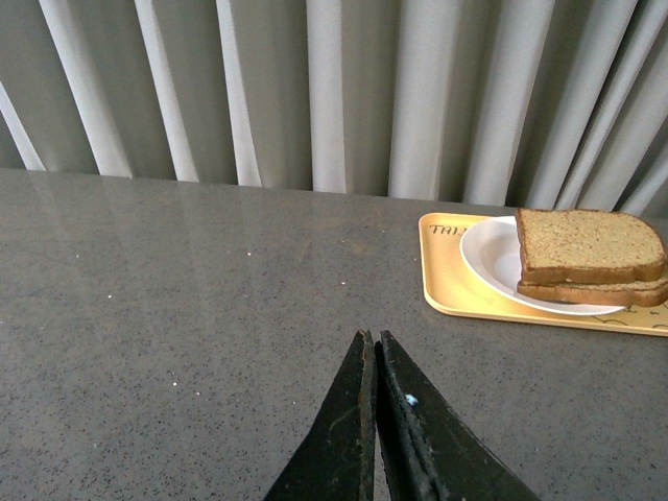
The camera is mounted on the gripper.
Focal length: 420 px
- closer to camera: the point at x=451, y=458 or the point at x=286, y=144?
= point at x=451, y=458
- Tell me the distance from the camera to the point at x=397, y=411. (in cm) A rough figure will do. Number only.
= 8
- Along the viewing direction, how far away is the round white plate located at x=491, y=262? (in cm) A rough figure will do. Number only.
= 52
